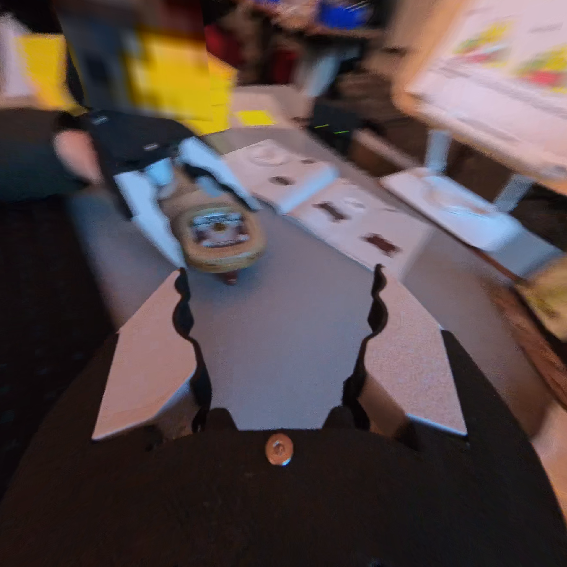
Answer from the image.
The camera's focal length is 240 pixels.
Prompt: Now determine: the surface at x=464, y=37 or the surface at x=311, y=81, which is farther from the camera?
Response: the surface at x=311, y=81

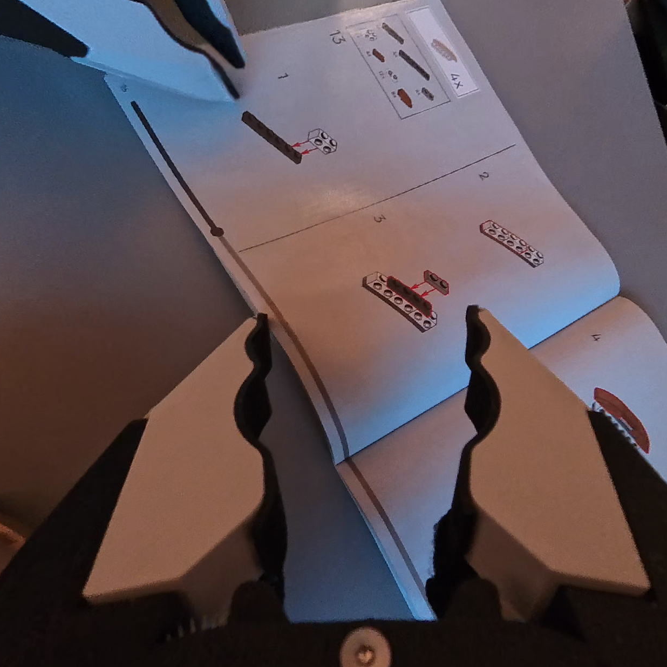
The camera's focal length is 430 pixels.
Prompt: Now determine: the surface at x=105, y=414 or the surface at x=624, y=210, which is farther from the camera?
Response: the surface at x=624, y=210

